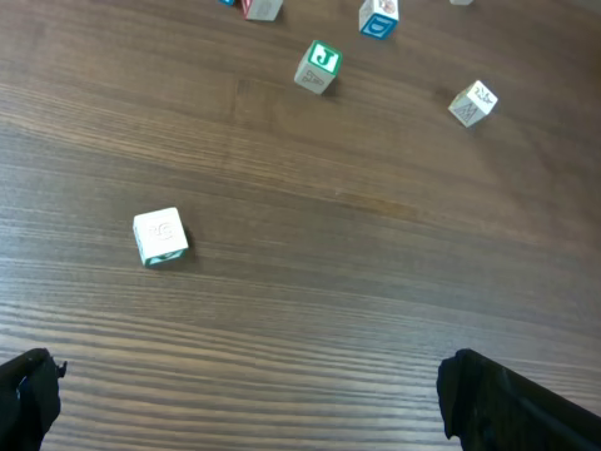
**Ignoring left-right and up-down, how far ahead of the fingers along the tool axis is the bird-marked cube at x=473, y=104?**
36.1 cm

**how far left-right is the bird-marked cube at x=473, y=104 relative to the hand**
22.4 cm to the right

